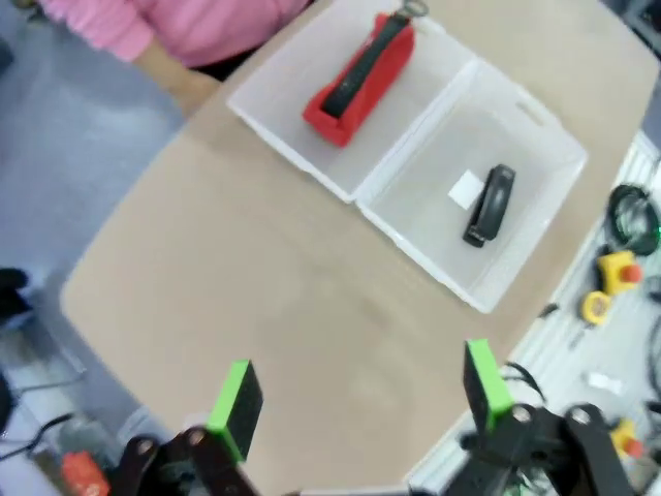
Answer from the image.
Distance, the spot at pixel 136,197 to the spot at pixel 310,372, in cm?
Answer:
37 cm
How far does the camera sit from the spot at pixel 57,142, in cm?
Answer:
149 cm
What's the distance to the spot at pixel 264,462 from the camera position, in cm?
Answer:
48 cm
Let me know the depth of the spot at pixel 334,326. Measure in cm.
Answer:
50 cm
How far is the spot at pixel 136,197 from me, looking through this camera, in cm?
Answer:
52 cm
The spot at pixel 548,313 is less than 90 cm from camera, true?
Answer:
yes
